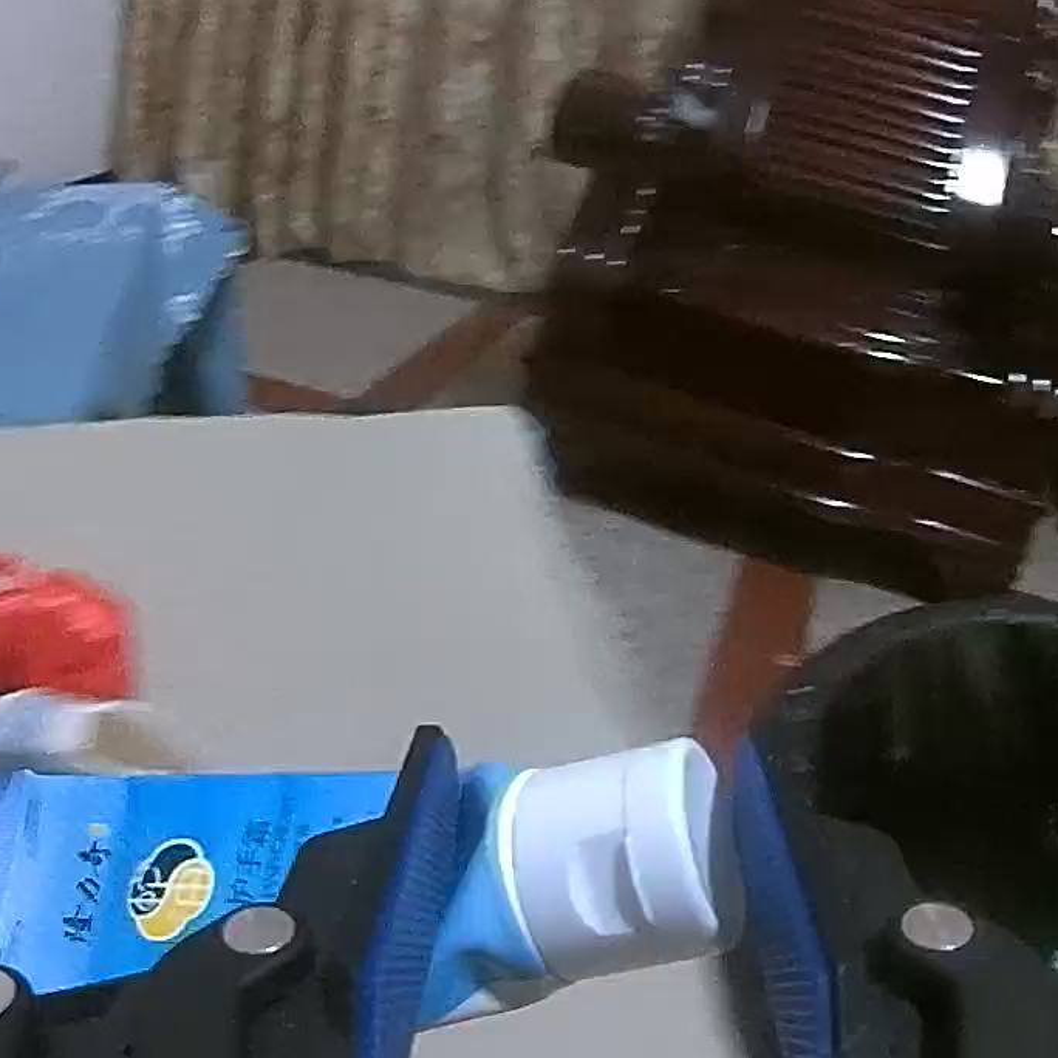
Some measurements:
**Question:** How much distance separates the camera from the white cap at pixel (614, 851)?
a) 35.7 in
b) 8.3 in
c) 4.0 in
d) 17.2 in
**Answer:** c

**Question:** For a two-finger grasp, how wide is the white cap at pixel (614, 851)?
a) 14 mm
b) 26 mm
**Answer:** b

